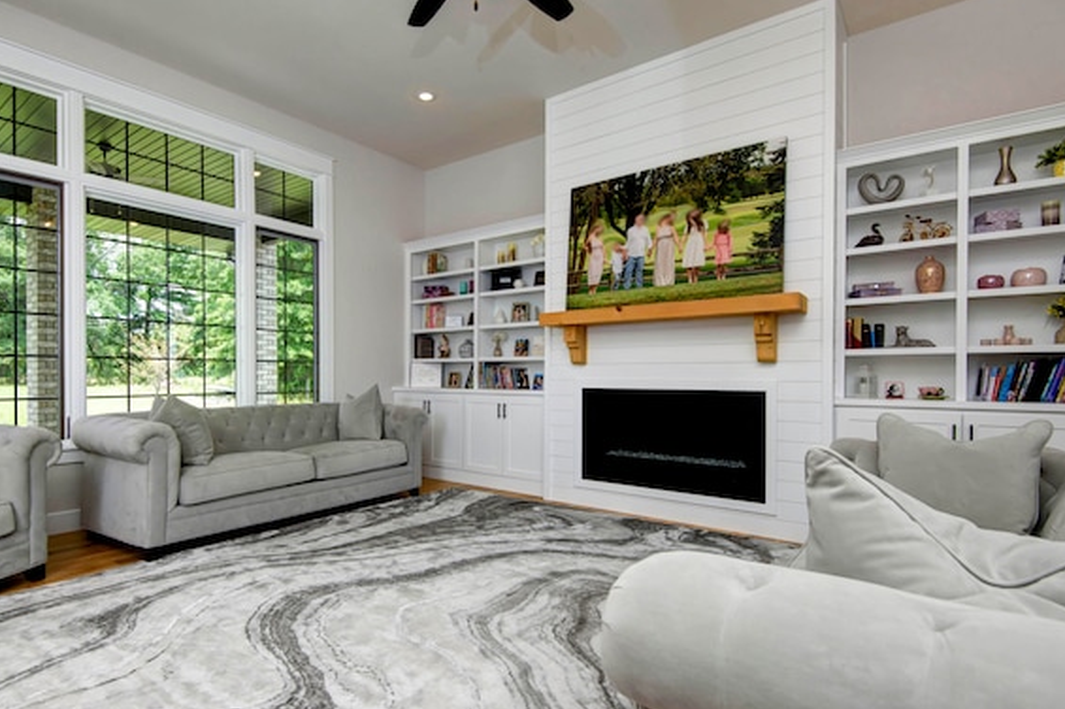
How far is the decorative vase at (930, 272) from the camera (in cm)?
359.2
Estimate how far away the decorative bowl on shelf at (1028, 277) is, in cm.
335.5
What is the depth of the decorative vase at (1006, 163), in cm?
339.1
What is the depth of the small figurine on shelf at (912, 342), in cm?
371.1
